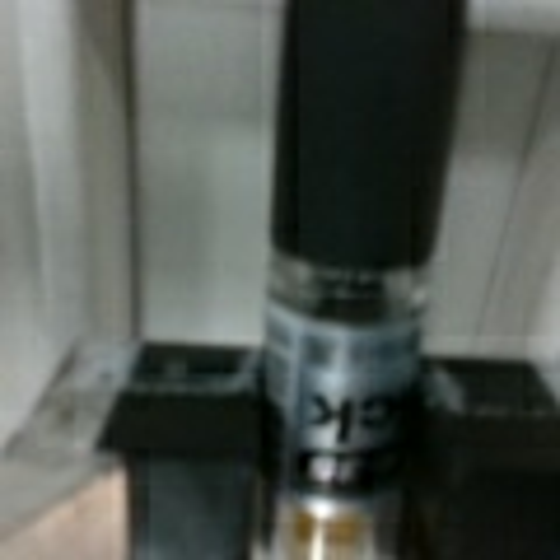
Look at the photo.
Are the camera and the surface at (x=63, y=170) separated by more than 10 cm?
No.

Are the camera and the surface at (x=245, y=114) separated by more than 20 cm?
No.

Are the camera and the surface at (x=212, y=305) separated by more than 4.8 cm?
Yes.

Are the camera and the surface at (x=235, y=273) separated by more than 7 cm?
Yes.

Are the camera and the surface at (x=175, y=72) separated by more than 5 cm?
Yes.

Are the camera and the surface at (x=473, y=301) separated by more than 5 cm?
Yes.

